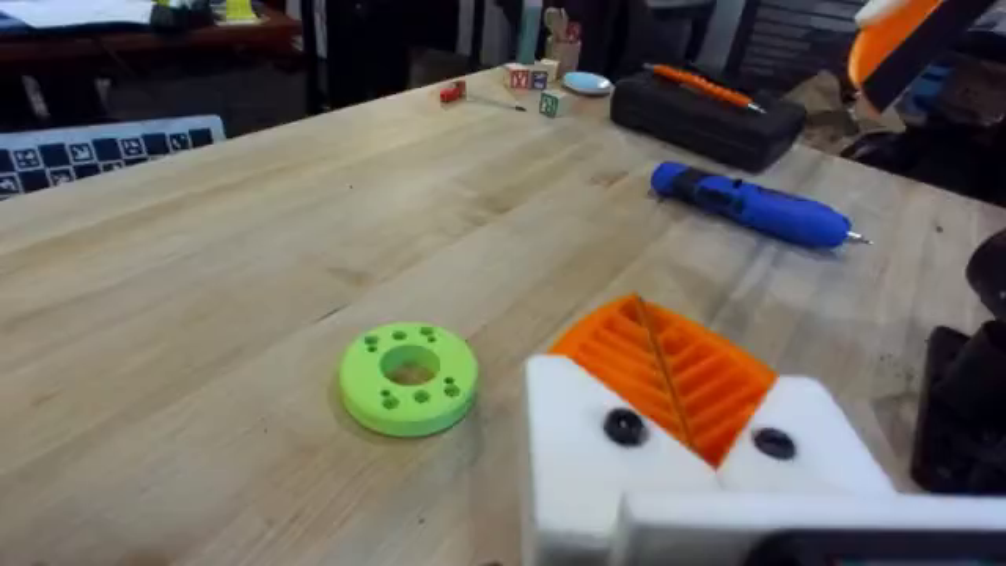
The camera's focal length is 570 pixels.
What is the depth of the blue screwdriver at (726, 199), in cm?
58.5
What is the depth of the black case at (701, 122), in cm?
78.6
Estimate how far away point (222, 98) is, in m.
2.976
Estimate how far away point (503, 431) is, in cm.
36.1
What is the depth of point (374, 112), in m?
0.771
